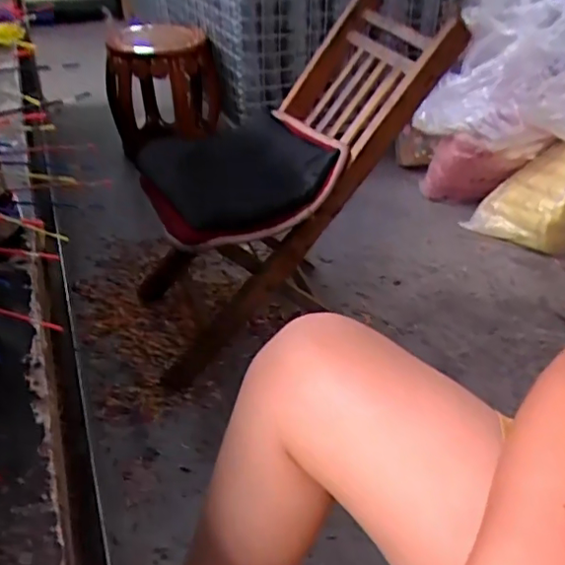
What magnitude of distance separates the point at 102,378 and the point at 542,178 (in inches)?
43.69

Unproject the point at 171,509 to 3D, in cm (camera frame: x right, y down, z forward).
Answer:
(-17.8, 36.3, 95.8)

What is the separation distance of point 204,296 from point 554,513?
3.728 feet

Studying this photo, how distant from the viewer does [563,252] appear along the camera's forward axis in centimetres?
147.5

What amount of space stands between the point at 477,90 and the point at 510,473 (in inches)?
51.23

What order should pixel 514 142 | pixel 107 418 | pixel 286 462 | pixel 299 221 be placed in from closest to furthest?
pixel 286 462
pixel 299 221
pixel 107 418
pixel 514 142

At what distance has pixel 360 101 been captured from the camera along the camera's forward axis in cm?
106.5

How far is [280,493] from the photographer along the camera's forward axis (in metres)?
0.48

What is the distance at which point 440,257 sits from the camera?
58.38 inches

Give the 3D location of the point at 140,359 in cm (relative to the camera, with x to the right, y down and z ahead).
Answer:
(-29.4, 15.9, 124.2)

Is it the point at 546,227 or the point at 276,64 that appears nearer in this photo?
the point at 546,227

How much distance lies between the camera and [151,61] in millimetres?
1854

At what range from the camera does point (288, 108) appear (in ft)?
3.86

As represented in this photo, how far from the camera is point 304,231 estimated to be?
1046mm

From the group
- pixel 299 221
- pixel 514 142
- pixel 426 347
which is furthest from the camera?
pixel 514 142

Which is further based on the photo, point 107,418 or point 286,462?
point 107,418

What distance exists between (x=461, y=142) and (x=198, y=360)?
0.80 metres

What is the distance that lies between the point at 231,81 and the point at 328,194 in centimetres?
85.3

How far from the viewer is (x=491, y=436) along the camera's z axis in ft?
1.47

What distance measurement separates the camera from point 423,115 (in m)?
1.42

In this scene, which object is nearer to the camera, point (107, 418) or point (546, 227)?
point (107, 418)

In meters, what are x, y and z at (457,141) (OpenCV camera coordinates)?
(0.414, -0.334, 1.424)

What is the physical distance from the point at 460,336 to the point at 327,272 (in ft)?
1.11
